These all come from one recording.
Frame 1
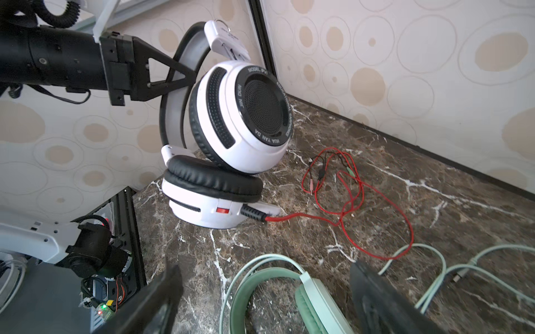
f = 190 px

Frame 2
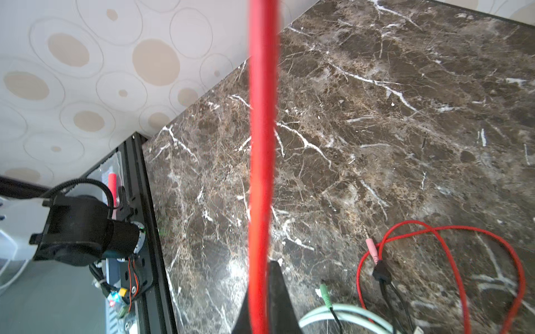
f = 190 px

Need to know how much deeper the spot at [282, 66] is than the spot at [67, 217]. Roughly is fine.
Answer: ~184 mm
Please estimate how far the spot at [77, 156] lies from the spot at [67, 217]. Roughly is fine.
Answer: ~362 mm
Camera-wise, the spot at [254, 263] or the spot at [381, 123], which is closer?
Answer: The spot at [254, 263]
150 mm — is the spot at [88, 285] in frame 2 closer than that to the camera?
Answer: No
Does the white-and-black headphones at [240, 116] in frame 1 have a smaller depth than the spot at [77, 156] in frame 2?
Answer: Yes
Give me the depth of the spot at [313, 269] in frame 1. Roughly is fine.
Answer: ~374 mm
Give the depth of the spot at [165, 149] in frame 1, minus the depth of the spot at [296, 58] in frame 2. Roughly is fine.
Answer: -196 mm
